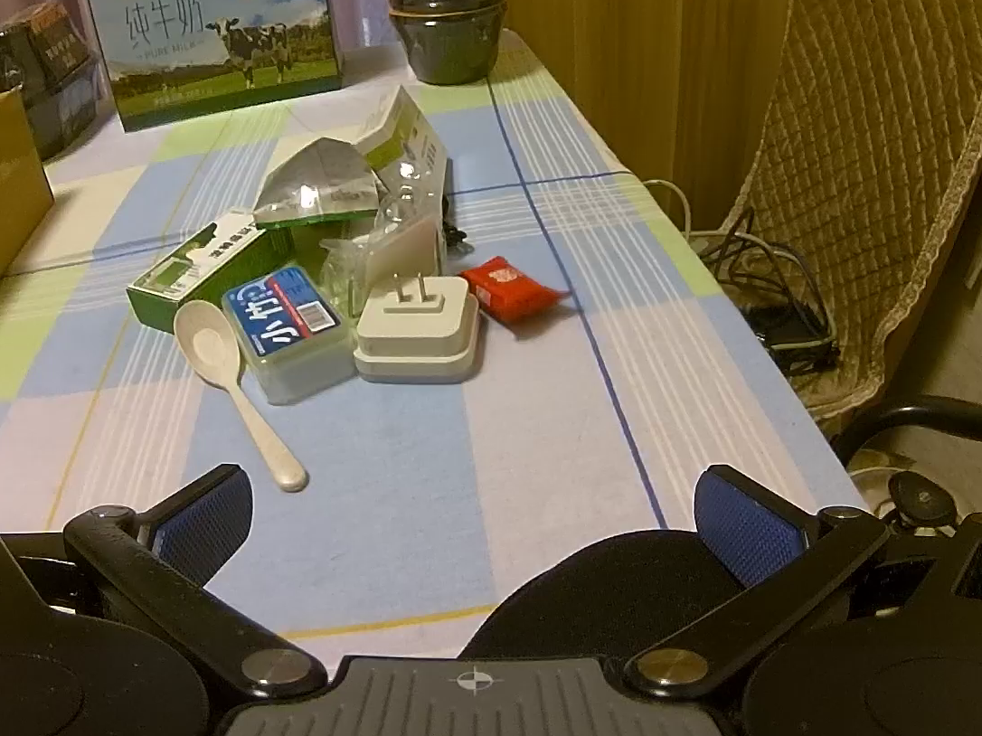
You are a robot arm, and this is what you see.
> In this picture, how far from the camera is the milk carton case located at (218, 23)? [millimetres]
666 millimetres
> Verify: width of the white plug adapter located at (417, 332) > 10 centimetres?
no
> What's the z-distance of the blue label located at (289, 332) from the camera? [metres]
0.351 metres
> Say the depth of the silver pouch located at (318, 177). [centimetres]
43.5 centimetres
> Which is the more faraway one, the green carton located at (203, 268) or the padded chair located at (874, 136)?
the padded chair
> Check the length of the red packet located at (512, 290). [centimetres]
5.4 centimetres
